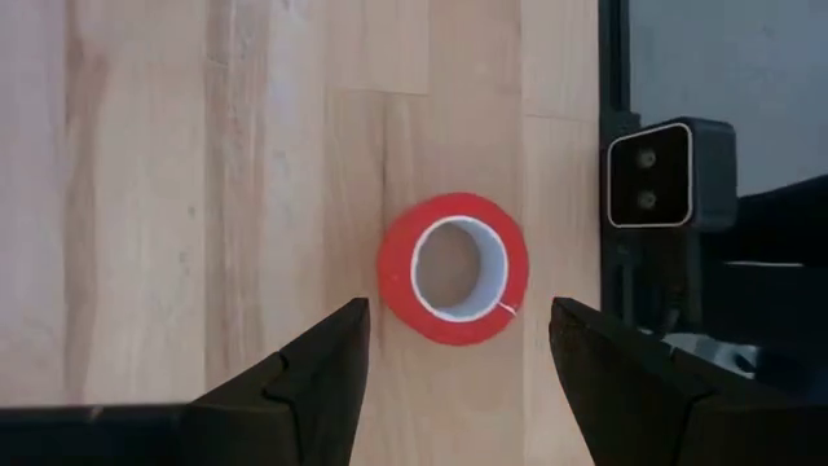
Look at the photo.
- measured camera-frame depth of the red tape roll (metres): 0.191
